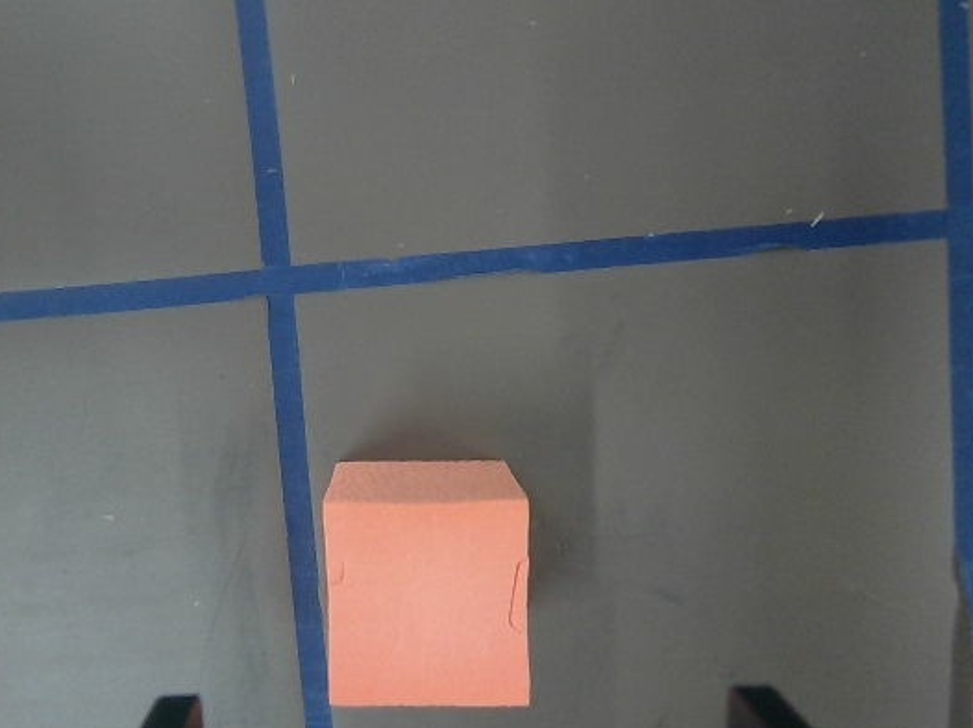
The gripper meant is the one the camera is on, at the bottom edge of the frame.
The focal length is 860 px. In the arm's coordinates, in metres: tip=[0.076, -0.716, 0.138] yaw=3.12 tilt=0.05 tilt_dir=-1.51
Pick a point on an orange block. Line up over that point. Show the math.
Orange block: pixel (426, 536)
Where the gripper would land: (442, 586)
Gap right in the picture ≈ -0.004 m
Gap up in the picture ≈ 0.015 m
Picture right, in the arm's axes = (cos(yaw), sin(yaw)) = (cos(3.12), sin(3.12)) = (-1.000, 0.022)
Picture up, in the arm's axes = (-sin(yaw), cos(yaw)) = (-0.022, -1.000)
Move = gap right × picture right + gap up × picture up = -0.004 × (-1.000, 0.022) + 0.015 × (-0.022, -1.000) = (0.004, -0.015) m
Goal = tip + move = (0.076, -0.716) + (0.004, -0.015) = (0.080, -0.731) m
Distance to move = √(0.004² + (-0.015)²) = 0.016 m
Lined up already (within 0.02 m)? 0.016 < 0.02, so yes
